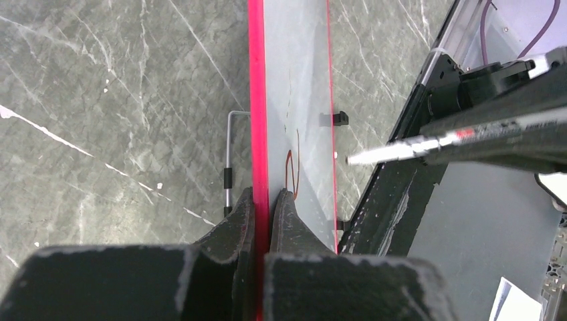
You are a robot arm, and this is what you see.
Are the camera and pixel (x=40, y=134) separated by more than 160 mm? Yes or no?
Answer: yes
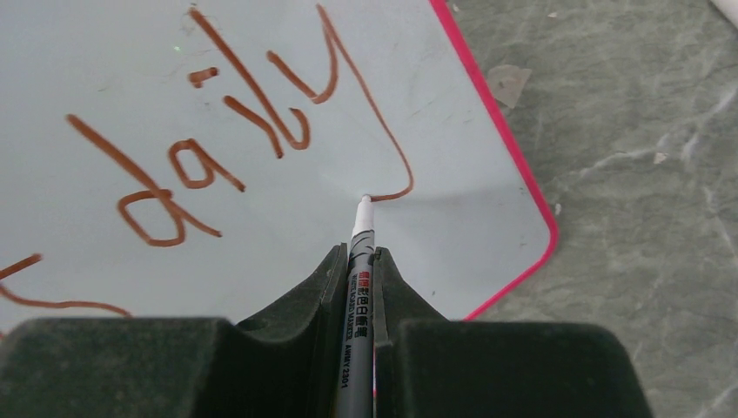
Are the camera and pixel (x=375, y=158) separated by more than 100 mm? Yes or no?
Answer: yes
